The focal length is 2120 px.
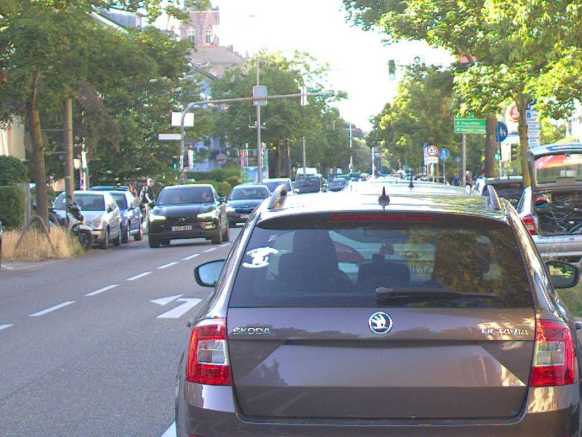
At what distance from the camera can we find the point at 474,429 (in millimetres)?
8047

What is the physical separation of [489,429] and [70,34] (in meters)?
36.2

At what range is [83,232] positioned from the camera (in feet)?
163

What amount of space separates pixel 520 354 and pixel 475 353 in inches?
6.9

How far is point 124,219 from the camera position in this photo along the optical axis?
54155 mm

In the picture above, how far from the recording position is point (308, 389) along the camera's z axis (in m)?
8.14

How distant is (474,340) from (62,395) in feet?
23.9

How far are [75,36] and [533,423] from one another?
120ft

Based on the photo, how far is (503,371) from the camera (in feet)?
26.6

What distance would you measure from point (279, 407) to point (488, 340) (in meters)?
0.84

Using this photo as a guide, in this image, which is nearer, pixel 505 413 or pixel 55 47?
pixel 505 413

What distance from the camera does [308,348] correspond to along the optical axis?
806 centimetres

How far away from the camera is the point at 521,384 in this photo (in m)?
8.08

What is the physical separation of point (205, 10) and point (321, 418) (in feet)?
139

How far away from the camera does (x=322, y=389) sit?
8115mm

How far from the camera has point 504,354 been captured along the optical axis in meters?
8.07

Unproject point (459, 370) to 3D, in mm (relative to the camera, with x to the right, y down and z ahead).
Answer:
(642, 576, 8063)

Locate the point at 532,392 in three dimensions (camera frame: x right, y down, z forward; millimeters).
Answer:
(925, 663, 8070)

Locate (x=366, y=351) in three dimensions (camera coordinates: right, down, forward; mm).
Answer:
(280, 490, 7848)
